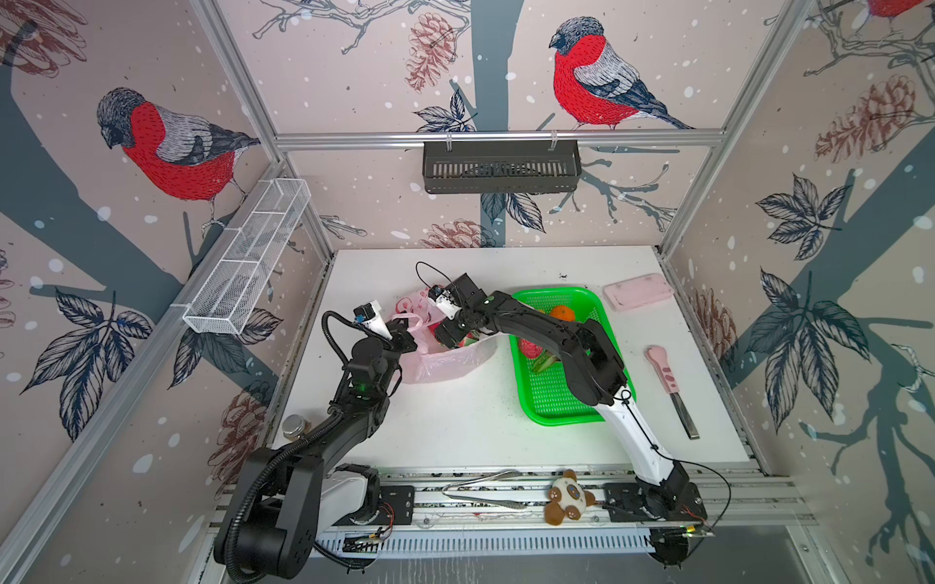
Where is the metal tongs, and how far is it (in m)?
(452, 490), 0.774 m
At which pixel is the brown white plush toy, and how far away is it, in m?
(567, 499), 0.725 m
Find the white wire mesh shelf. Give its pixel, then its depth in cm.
(231, 295), 72.7 cm
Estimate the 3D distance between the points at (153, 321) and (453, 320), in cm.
57.9
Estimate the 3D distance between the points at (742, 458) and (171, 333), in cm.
120.2
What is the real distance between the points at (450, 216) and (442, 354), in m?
0.53
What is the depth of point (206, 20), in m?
0.74
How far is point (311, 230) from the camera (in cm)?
119.5
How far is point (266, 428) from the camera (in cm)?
90.6
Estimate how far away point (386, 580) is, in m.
0.66
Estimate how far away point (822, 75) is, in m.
0.70
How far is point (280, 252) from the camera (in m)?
0.81
